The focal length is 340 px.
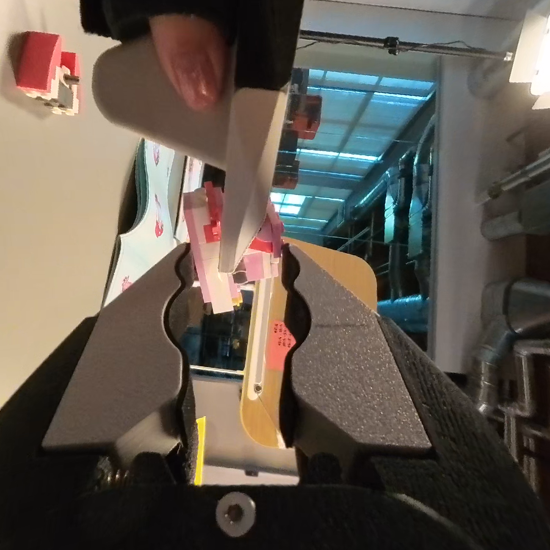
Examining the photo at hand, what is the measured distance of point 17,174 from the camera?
0.569ft

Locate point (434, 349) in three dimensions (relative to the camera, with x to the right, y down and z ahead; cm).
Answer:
(129.7, 62.5, 300.2)

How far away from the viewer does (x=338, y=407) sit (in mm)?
71

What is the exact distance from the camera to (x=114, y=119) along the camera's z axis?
0.10 metres

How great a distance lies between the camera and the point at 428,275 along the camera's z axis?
3900 millimetres

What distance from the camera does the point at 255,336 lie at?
52.5cm

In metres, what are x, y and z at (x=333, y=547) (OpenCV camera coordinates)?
(0.008, 0.037, 0.048)

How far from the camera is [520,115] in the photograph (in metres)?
3.42

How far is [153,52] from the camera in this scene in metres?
0.10

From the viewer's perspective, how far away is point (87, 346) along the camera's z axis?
0.08 metres

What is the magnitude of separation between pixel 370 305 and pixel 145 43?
60.2 centimetres

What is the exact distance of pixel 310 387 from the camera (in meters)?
0.07

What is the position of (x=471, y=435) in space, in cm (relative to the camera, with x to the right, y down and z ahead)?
(3.6, 3.0, 6.8)
